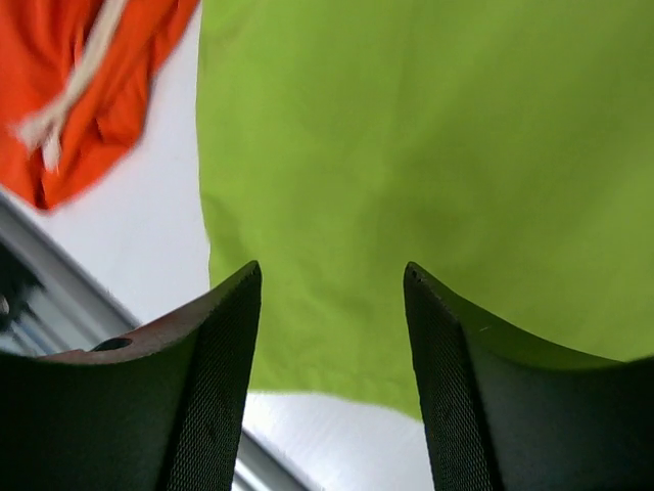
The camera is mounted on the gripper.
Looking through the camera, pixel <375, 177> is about 23.5 cm away.
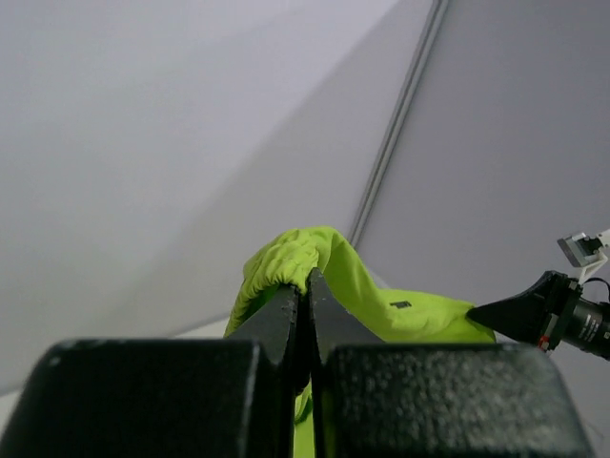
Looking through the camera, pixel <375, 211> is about 105.8 cm away.
